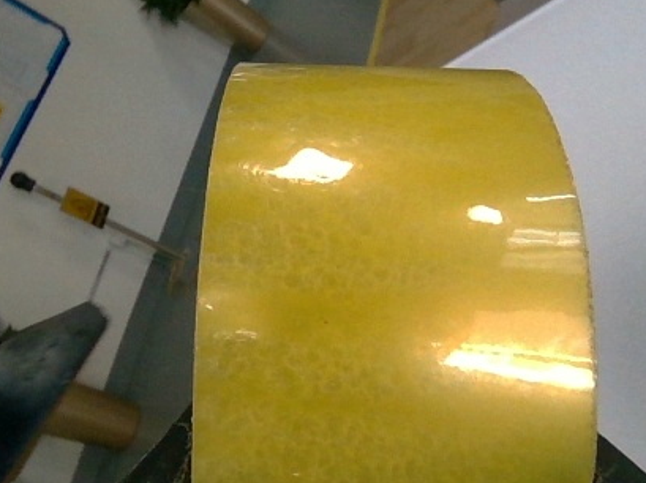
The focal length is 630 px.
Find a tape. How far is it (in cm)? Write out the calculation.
Position in the image: (394, 354)
Endpoints: (195, 351), (593, 351)
Size in the image = 593 - 195 = 398 px
Actual size ≈ 4.6 cm
Distance = focal length × actual size / size in the image = 630 × 4.6 / 398 = 7.3 cm
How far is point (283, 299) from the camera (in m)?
0.073
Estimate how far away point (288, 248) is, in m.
0.075
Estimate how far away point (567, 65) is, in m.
0.572
